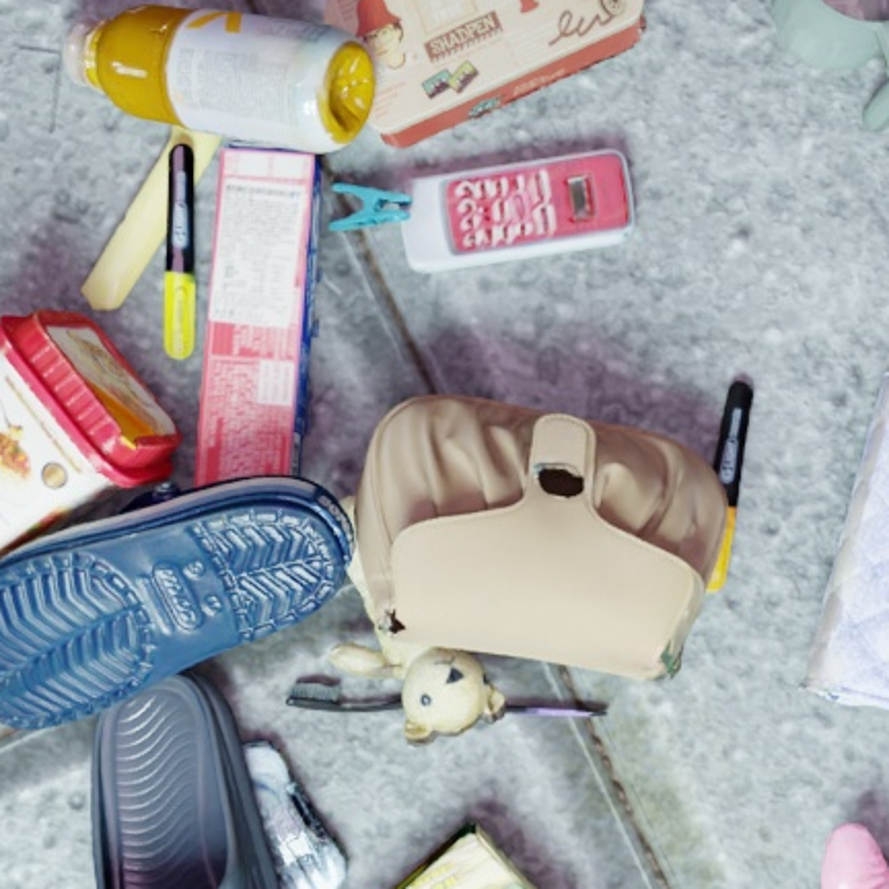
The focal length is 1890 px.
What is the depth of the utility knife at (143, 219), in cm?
110.7
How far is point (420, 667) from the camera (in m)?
1.046
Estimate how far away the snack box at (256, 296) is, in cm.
108.5
